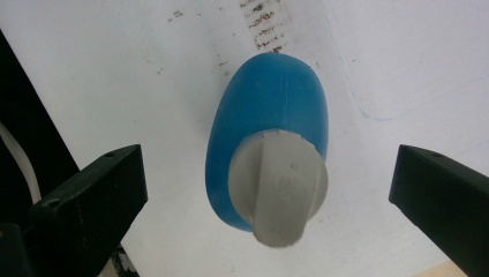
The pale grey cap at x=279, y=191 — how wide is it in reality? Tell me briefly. Approximately 3.1 centimeters.
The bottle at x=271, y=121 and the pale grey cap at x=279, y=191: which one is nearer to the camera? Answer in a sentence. It's the pale grey cap.
